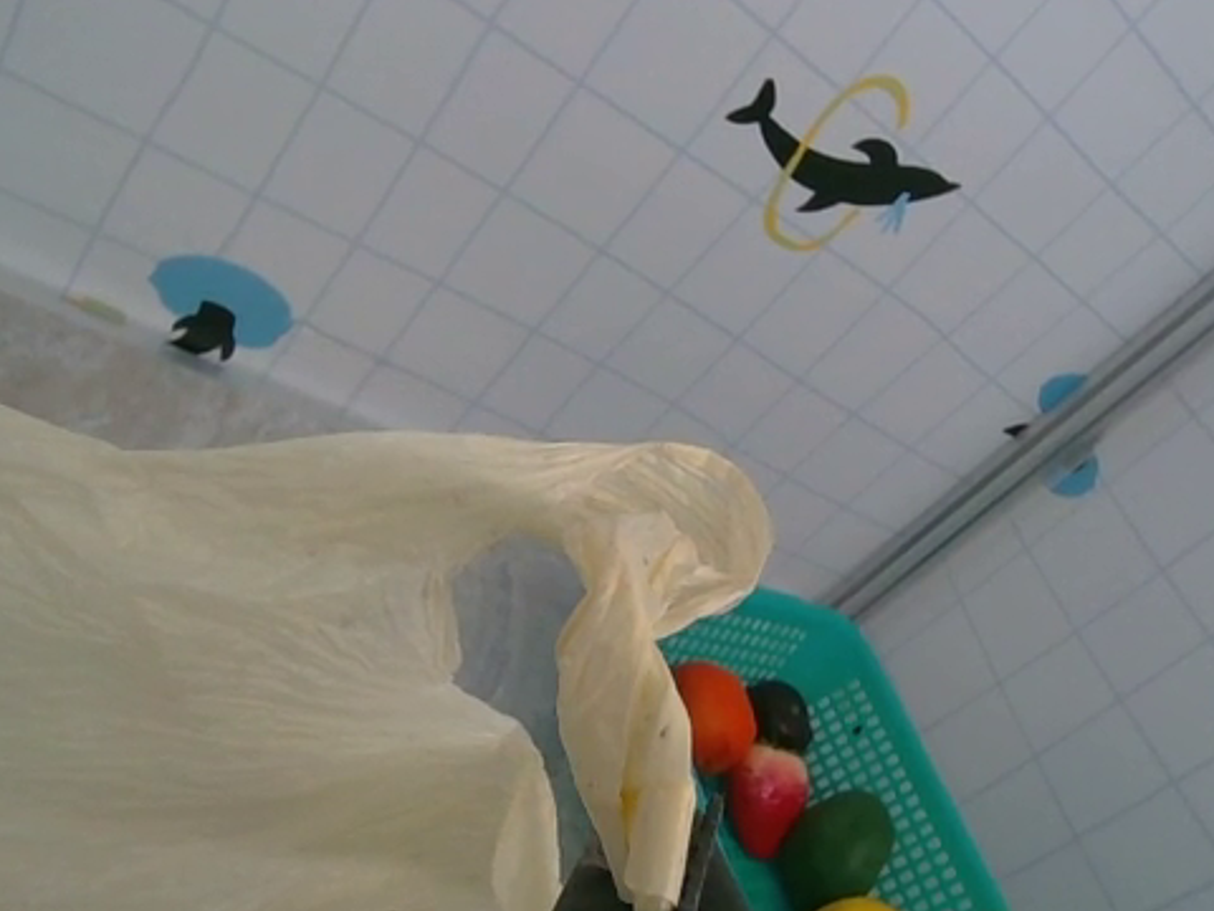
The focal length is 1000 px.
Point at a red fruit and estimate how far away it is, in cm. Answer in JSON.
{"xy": [770, 785], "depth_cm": 66.3}
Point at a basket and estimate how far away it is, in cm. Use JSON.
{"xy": [797, 641], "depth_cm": 74.4}
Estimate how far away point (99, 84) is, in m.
0.548
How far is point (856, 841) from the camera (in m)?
0.644
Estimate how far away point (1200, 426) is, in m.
0.789
